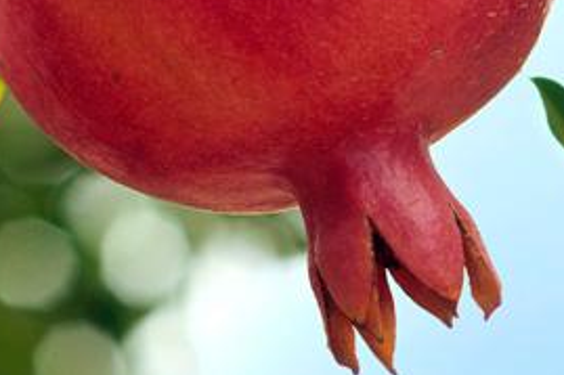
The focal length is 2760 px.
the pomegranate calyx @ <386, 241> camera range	0.370 metres
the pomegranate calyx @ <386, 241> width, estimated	0.030 metres
